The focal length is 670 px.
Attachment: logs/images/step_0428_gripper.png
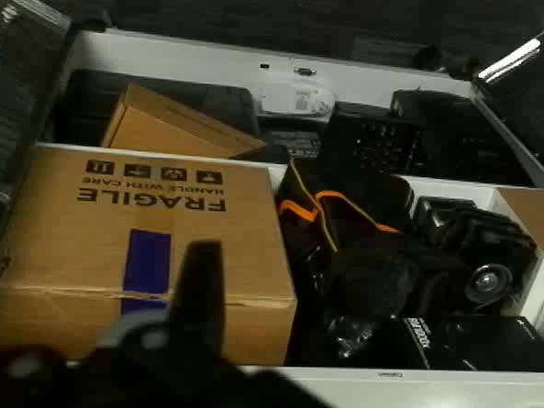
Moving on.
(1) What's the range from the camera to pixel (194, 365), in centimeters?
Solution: About 10.5 cm.
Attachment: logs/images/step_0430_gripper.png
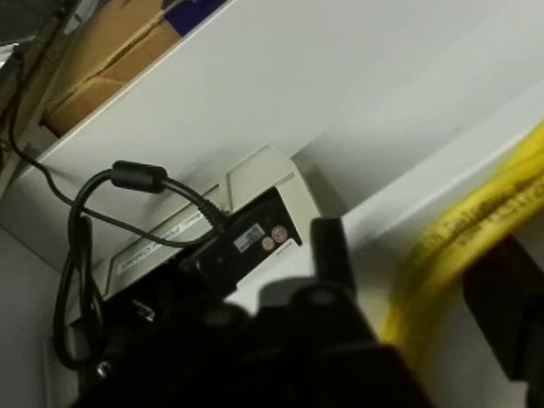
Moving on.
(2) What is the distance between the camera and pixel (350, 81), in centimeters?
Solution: Roughly 49.6 cm from the viewpoint.
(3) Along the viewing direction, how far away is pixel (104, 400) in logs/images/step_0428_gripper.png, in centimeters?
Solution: Estimated at 10.8 cm.
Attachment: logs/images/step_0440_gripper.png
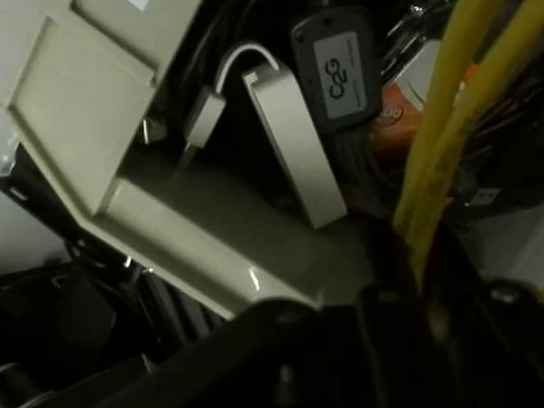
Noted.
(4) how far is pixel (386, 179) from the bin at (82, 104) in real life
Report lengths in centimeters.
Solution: 14.1 cm
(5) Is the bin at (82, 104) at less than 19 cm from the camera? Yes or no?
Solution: no
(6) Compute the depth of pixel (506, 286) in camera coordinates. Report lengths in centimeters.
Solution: I'd say 12.9 cm.
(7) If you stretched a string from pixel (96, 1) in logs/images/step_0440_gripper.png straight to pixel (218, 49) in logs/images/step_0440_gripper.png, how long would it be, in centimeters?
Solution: Looks like 5.2 cm.
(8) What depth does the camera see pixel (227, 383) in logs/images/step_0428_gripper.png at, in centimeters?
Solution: It's roughly 9.5 cm from the lens.
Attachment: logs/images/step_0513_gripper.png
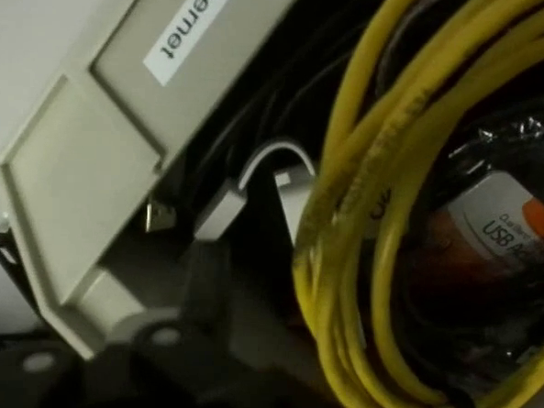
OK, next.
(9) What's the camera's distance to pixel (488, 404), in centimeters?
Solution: Pixel (488, 404) sits about 23.4 cm away.
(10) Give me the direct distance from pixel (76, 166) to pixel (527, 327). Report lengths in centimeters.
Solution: Roughly 17.1 cm.
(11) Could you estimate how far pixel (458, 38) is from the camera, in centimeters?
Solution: It's 18.5 cm away.
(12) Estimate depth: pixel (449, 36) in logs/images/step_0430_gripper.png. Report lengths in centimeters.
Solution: It's about 48.5 cm away.
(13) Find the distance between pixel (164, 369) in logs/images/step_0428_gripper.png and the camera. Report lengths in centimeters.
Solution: It's 10.5 cm away.
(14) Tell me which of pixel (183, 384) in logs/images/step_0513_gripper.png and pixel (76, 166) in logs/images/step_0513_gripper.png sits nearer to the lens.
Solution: It looks like pixel (183, 384) in logs/images/step_0513_gripper.png is nearer.
